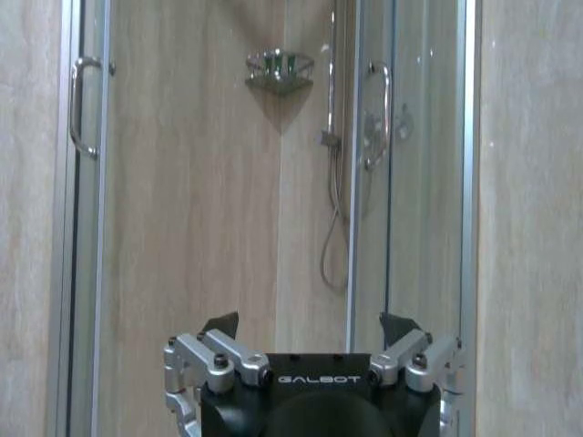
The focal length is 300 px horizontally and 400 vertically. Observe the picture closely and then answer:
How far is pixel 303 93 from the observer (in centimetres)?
136.6

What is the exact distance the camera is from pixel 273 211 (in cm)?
145.4

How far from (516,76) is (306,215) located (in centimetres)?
80.6

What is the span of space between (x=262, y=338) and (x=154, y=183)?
28.02 inches

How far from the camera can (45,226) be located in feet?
2.963

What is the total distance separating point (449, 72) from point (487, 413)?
2.327ft

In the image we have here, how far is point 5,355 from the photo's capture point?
0.851m

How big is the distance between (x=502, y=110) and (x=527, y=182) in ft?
0.495

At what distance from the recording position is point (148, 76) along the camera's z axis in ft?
3.593

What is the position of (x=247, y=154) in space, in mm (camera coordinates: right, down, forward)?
(-224, -236, 1367)

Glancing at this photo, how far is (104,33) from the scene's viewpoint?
24.24 inches

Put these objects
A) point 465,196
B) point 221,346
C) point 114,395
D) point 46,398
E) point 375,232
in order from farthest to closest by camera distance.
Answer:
point 114,395, point 46,398, point 465,196, point 375,232, point 221,346

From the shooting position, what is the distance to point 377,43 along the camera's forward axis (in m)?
0.604

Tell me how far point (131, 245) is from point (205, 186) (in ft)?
1.076

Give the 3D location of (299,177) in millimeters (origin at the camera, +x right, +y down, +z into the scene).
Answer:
(14, -158, 1370)

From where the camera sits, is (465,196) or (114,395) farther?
(114,395)

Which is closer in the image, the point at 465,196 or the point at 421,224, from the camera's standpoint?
the point at 465,196

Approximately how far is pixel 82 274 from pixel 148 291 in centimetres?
49.2

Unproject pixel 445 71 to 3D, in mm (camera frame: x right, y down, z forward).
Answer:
(435, -330, 866)

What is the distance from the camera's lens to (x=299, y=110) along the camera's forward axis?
1.392 meters

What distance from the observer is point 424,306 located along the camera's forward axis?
906 millimetres

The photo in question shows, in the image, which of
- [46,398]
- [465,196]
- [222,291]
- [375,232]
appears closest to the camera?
[375,232]
